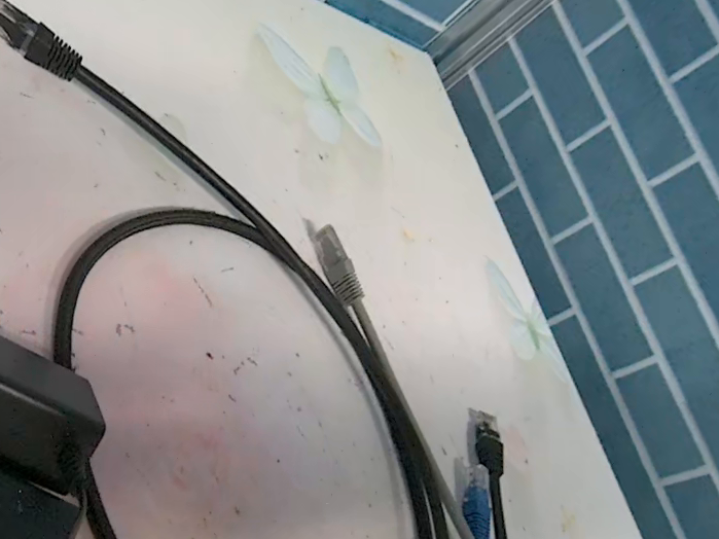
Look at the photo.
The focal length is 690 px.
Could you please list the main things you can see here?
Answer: I can see several network cables with clear-tipped plugs, a black box-like object, a pale surface with butterfly pictures, and a blue brick-patterned area.
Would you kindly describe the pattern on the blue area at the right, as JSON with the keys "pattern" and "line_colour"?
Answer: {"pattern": "brick", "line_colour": "white"}
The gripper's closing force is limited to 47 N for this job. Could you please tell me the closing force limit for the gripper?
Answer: The gripper's closing force is limited to 47 N.
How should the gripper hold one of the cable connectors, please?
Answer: Gently, by the connector's body.
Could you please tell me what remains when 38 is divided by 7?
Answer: Dividing 38 by 7 leaves a remainder of 3.
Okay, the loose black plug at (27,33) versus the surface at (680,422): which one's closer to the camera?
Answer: The loose black plug at (27,33).
